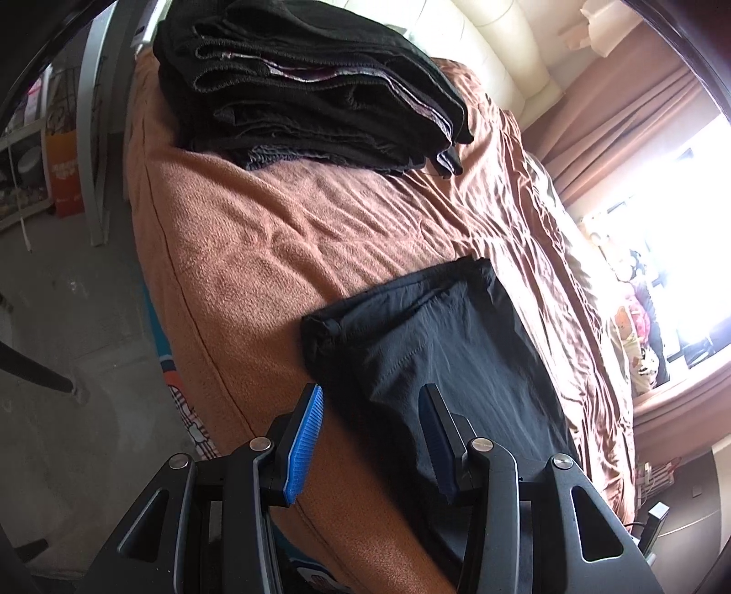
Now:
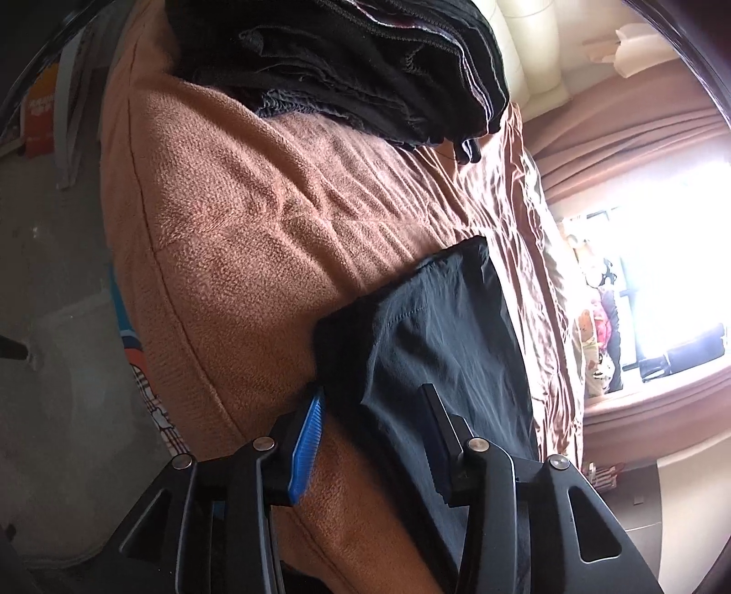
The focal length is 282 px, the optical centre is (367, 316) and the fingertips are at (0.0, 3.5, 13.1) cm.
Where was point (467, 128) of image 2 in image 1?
[433, 143]
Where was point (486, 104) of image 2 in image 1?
[439, 117]
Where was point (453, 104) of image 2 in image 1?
[410, 125]
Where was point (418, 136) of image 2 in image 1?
[397, 161]
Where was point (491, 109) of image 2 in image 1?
[448, 121]
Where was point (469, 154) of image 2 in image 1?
[449, 167]
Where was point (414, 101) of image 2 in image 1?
[375, 131]
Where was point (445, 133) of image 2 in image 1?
[421, 153]
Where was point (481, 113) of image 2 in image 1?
[436, 126]
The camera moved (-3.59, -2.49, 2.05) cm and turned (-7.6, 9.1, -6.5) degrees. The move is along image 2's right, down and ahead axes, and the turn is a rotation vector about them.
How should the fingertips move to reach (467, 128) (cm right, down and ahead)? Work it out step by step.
Match in image 1: (433, 143)
Lens distortion: too large to triangulate
Estimated depth ≈ 17.9 cm
Right of the camera ≈ 8.1 cm
Down from the camera ≈ -15.2 cm
Offset = (right, down, depth) − fingertips = (8.1, -15.2, 17.9) − (0.0, 3.5, 13.1) = (8.1, -18.7, 4.8) cm
If I closed now, would that point be between the fingertips? no
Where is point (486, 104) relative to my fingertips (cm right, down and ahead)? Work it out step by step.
Match in image 1: (439, 117)
Lens distortion: too large to triangulate
Estimated depth ≈ 14.7 cm
Right of the camera ≈ 8.7 cm
Down from the camera ≈ -15.4 cm
Offset = (right, down, depth) − fingertips = (8.7, -15.4, 14.7) − (0.0, 3.5, 13.1) = (8.7, -18.9, 1.6) cm
If I closed now, would that point be between the fingertips? no
